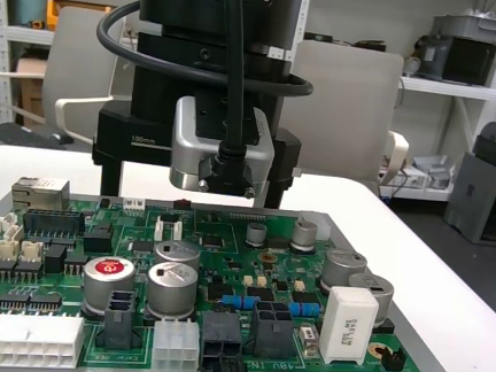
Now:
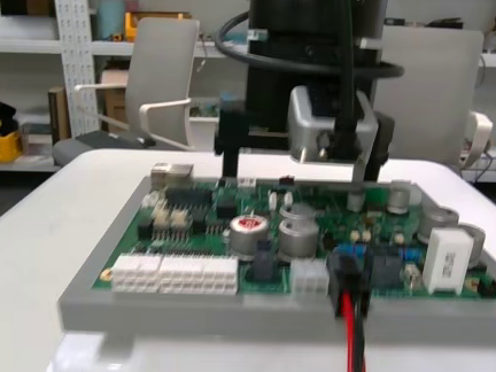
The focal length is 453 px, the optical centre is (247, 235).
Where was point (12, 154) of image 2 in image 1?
out of view
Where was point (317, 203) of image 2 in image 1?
[212, 235]
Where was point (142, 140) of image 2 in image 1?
[59, 137]
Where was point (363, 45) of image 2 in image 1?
[270, 54]
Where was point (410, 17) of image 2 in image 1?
[337, 35]
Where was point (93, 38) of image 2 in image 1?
[10, 22]
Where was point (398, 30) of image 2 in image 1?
[325, 46]
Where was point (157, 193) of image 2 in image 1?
[15, 216]
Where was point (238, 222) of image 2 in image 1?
[95, 265]
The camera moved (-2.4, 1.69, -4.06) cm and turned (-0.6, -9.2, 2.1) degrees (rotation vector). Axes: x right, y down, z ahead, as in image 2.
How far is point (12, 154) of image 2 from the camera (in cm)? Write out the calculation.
In image 1: out of view, so can't triangulate
Depth ≈ 257.1 cm
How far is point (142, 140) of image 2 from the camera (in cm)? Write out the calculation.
In image 1: (59, 137)
Lens distortion: small
With the camera's turn undone = (59, 137) rotated by (0.6, 9.2, -2.1) degrees = (136, 143)
Parallax in x = 136 − 142 = -6 px, too small to triangulate
Depth ≈ 184.5 cm
